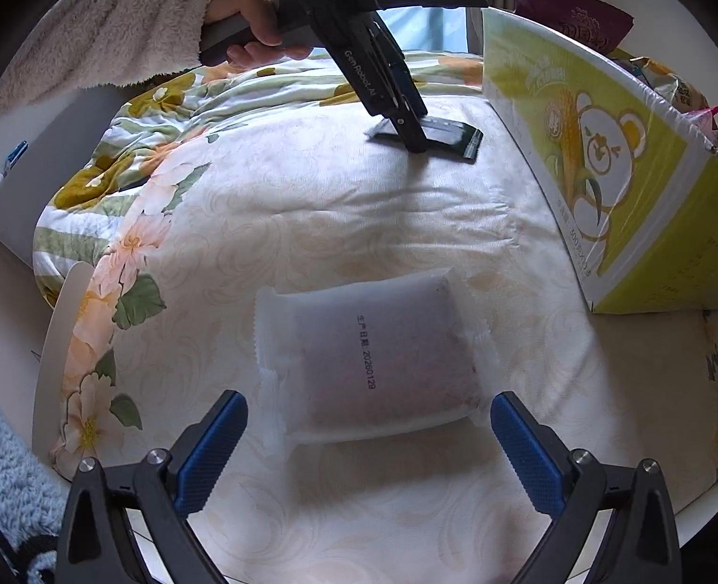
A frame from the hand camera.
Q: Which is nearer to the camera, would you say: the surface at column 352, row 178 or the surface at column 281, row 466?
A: surface at column 281, row 466
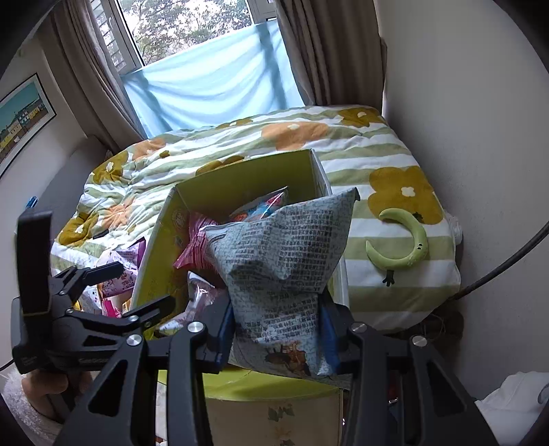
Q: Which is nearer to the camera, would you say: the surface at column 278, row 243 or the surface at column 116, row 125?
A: surface at column 278, row 243
